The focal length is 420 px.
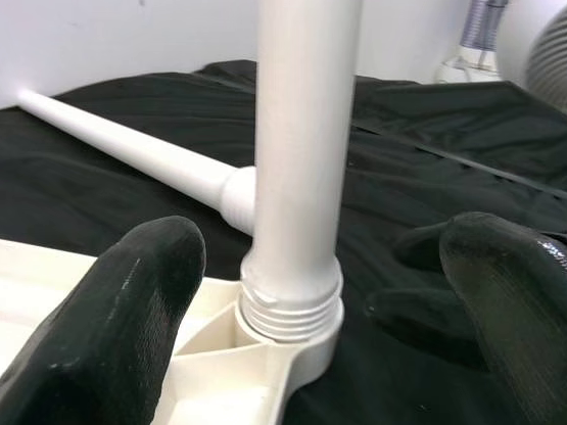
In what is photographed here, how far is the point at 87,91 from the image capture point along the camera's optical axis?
25.13 inches

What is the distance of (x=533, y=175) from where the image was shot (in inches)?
15.70

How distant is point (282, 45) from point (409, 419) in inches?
6.74

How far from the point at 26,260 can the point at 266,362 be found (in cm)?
15.3

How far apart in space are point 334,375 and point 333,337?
0.025 meters

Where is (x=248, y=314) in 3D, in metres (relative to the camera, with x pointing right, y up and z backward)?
(-0.017, -0.048, -0.199)

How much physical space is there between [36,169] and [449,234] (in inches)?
15.24

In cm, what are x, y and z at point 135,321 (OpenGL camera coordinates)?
(-2.3, -1.7, -6.4)

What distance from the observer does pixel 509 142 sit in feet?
1.469

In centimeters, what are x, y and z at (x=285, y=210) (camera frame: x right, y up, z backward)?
(0.1, 0.1, -17.6)

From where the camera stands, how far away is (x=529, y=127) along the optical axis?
463 millimetres

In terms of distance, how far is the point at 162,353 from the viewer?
0.076 metres

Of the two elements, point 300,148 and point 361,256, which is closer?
point 300,148

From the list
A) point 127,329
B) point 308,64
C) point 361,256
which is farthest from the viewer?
point 361,256

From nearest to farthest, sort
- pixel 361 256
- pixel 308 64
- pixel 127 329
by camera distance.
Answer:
pixel 127 329, pixel 308 64, pixel 361 256

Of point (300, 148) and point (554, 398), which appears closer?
point (554, 398)

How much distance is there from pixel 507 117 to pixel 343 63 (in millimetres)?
409

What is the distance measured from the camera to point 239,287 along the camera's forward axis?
223 millimetres

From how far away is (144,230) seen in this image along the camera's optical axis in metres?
0.083

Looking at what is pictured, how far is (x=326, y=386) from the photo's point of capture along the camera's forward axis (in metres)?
0.208

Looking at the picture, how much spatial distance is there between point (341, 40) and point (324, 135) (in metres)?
0.035

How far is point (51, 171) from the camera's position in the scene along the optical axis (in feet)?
1.234
